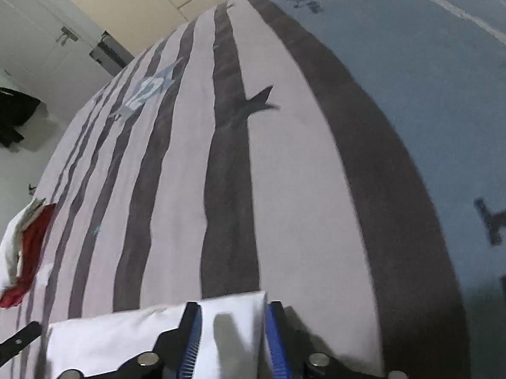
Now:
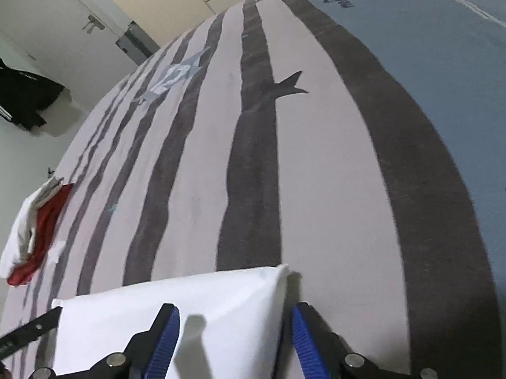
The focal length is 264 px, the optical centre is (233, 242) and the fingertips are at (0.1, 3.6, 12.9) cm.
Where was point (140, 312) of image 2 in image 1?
[134, 333]
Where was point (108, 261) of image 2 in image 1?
[97, 283]
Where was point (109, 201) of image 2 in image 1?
[92, 222]
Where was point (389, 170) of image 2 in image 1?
[359, 188]
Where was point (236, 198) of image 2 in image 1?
[214, 221]
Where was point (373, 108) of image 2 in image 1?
[343, 123]
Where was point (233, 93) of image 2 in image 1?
[207, 109]
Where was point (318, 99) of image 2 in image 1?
[289, 116]
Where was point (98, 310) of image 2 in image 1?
[91, 331]
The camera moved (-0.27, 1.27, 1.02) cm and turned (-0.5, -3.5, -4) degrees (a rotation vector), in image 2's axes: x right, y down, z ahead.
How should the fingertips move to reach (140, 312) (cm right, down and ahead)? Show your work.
Same point in image 1: (134, 333)
Lens distortion: too large to triangulate
Depth by eye ~ 16.2 cm
Right of the camera ~ -6.1 cm
Down from the camera ~ 4.6 cm
Offset = (right, down, depth) - fingertips = (-6.1, 4.6, 16.2) - (0.1, 3.6, 12.9) = (-6.2, 1.0, 3.3) cm
Between the fingers? no
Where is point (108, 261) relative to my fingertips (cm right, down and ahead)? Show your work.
Same point in image 1: (97, 283)
Lens distortion: too large to triangulate
Depth by eye ~ 24.4 cm
Right of the camera ~ -12.5 cm
Down from the camera ~ 1.8 cm
Offset = (right, down, depth) - fingertips = (-12.5, 1.8, 24.4) - (0.1, 3.6, 12.9) = (-12.6, -1.8, 11.5) cm
Between the fingers? no
